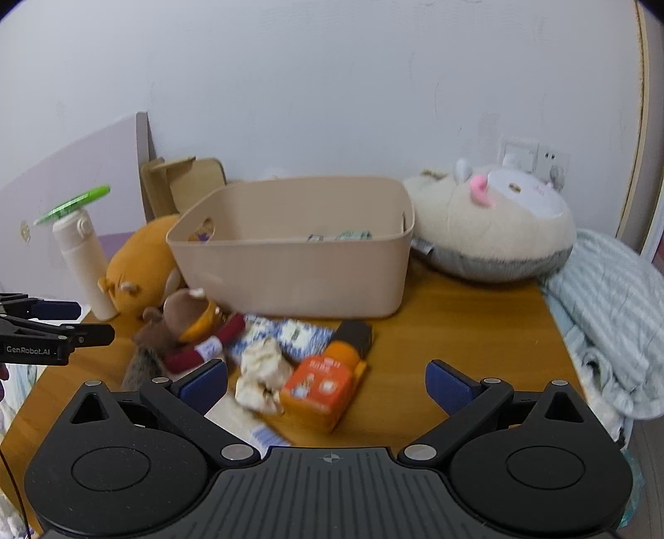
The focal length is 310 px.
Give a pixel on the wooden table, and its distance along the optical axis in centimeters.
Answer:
(448, 326), 35.0 centimeters

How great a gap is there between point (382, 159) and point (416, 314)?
0.355m

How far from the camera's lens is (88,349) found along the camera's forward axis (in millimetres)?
353

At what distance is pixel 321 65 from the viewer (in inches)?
18.57

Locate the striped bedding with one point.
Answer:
(602, 310)

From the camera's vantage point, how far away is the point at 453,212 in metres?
0.353

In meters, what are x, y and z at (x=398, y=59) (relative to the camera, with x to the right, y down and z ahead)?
(0.121, -0.427, 0.443)

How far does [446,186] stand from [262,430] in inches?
14.40

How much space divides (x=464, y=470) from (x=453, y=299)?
0.363 metres

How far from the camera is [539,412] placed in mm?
64

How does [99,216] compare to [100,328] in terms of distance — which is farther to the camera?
[99,216]

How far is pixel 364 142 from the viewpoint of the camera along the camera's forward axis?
558 millimetres

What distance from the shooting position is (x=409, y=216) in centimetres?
34.3

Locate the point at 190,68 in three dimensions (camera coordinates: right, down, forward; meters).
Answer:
(-0.303, -0.480, 0.486)

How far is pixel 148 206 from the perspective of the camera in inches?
24.35

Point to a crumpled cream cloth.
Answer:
[262,375]

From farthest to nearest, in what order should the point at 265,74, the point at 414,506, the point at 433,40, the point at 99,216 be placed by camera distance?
the point at 99,216
the point at 265,74
the point at 433,40
the point at 414,506

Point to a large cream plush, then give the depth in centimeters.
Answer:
[489,224], 32.6 centimeters

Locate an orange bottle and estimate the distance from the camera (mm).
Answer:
[328,384], 258 mm

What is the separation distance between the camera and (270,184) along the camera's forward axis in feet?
1.521

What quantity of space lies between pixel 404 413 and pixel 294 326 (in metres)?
0.149
